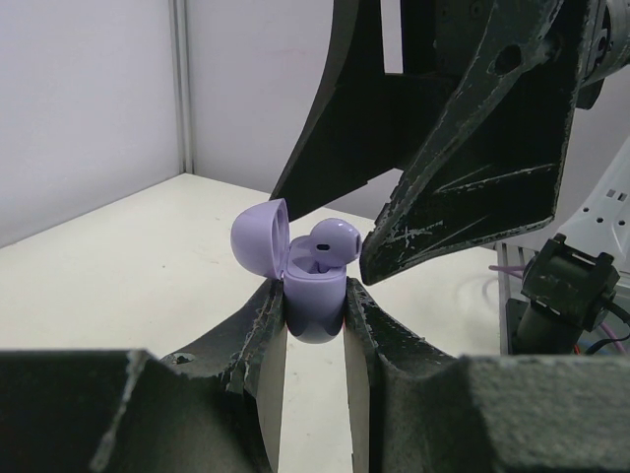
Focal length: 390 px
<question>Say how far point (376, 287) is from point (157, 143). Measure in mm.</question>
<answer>587 mm</answer>
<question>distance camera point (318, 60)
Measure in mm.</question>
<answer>742 mm</answer>
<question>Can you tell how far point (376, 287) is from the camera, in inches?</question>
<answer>22.5 in</answer>
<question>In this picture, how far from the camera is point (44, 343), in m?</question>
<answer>0.417 m</answer>
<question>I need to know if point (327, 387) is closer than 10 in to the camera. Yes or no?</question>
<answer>no</answer>
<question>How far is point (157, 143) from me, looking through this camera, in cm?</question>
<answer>84.5 cm</answer>
